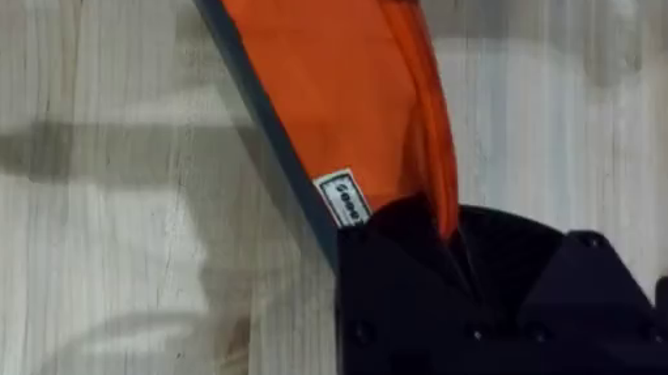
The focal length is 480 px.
- Identify the one closer to the camera: point 46,329 or point 490,11.
= point 46,329
- Is the bag @ 320,52 or point 588,306 the nearer one?
= point 588,306
- Let me know the depth of point 324,271. Use cm. No need to be exact.
= 27
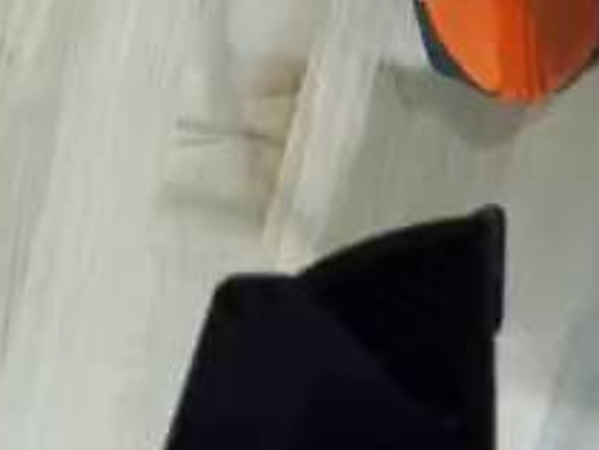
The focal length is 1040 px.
- Identify the one closer to the camera: point 302,322 or point 588,305.
= point 302,322
- Let me know the depth of point 262,90. Use cm. No need to be exact.
= 44
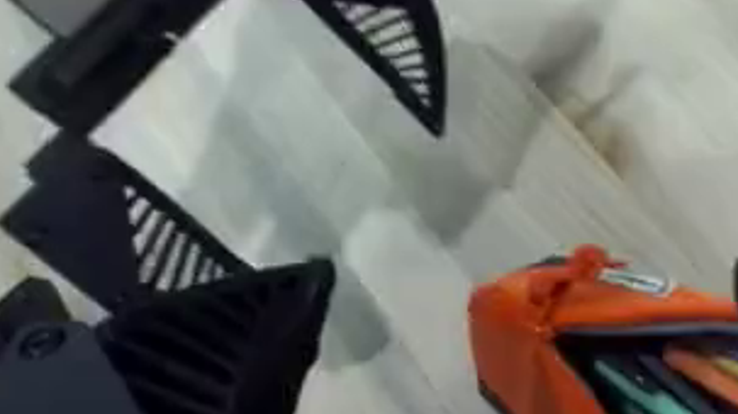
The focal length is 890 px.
- Identify the one closer to the camera: the unzipped bag @ 576,385 or point 249,137.
= unzipped bag @ 576,385
- Let me know the depth of point 685,93. Use cm. No need to be exact.
= 43
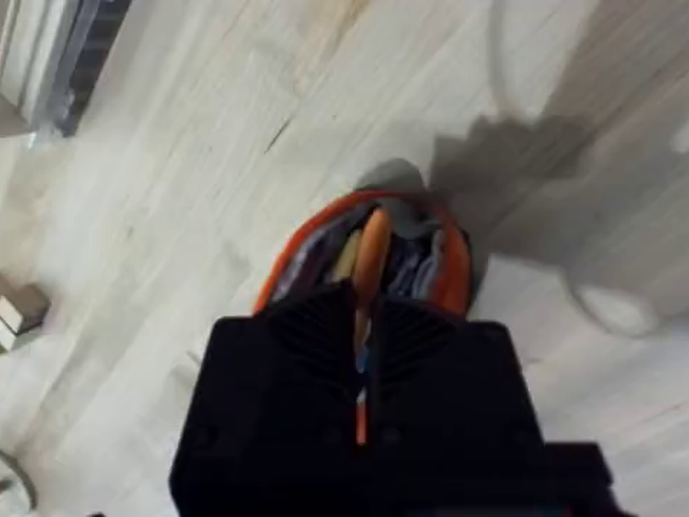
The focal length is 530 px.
- Identify the one closer to the camera: point 22,473 or the bag @ 444,273.
= bag @ 444,273
- Let me know the depth of point 620,22. Use cm. No need to be exact.
= 23
